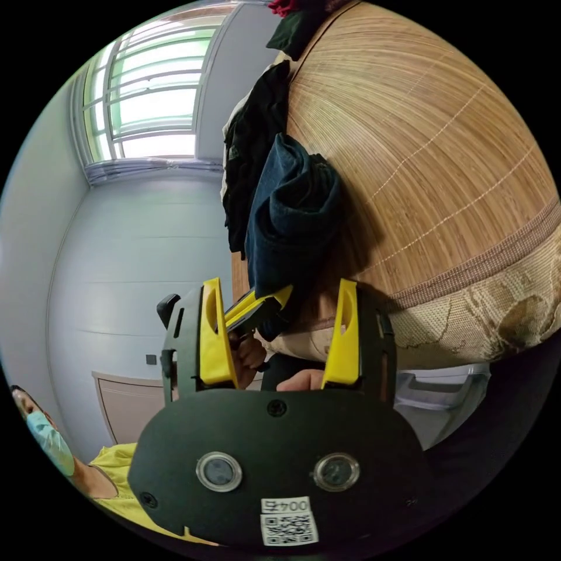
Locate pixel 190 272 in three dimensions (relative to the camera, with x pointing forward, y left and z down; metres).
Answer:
(2.029, 1.194, -0.158)

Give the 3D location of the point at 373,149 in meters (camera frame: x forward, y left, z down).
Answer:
(0.165, -0.138, -0.195)

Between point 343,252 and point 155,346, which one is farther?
point 155,346

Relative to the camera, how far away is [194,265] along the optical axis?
2.075 m

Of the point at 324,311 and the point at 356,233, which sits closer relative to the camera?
the point at 356,233

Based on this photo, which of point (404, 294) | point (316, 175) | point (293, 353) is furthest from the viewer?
point (293, 353)

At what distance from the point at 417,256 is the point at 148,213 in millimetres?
3173

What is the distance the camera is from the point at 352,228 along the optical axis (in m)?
0.224

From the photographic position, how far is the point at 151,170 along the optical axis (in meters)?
2.105

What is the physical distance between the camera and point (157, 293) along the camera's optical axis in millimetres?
1805

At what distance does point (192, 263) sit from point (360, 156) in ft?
7.526

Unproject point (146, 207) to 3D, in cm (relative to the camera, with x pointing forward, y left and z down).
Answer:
(203.6, 222.6, -128.8)

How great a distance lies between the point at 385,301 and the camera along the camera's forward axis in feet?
0.540

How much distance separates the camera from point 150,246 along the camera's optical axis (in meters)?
1.924

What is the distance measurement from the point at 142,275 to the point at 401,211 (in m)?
2.594

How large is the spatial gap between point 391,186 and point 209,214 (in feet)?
8.896

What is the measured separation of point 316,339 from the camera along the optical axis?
1.003ft

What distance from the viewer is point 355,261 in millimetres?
221

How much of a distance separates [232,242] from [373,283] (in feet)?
3.155

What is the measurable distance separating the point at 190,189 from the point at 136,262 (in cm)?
157.6

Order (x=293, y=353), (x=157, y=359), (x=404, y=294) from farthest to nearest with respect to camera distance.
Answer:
(x=157, y=359) > (x=293, y=353) > (x=404, y=294)

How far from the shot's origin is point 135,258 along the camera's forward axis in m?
1.801

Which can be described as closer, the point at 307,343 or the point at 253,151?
the point at 307,343
